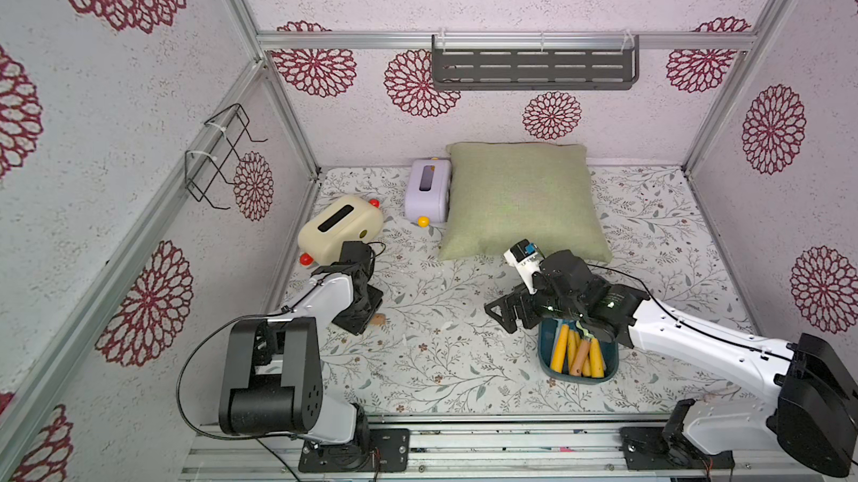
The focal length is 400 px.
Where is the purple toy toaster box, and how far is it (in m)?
(429, 184), 1.067 m
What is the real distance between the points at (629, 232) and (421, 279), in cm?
57.5
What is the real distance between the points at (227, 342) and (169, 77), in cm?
52.8
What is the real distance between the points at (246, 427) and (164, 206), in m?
0.43
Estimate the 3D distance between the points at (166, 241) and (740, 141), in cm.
131.0
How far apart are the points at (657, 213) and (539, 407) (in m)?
0.63
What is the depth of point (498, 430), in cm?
78.9
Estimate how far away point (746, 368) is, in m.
0.46
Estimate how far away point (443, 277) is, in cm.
100.1
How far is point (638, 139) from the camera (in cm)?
122.6
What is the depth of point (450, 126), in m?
1.17
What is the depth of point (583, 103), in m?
1.12
